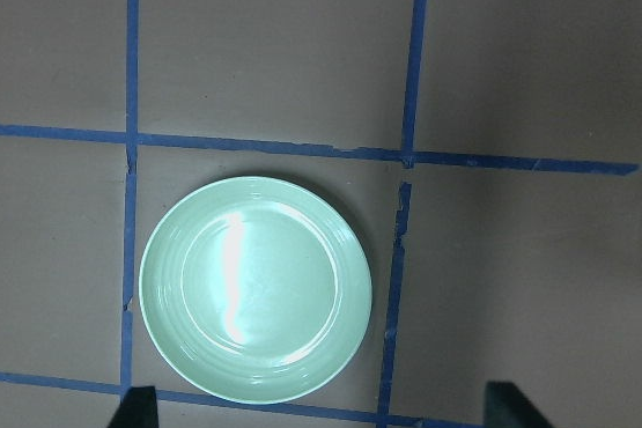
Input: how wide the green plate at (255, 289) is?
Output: Approx. 20.6 centimetres.
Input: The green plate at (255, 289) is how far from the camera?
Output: Approx. 48.3 centimetres.
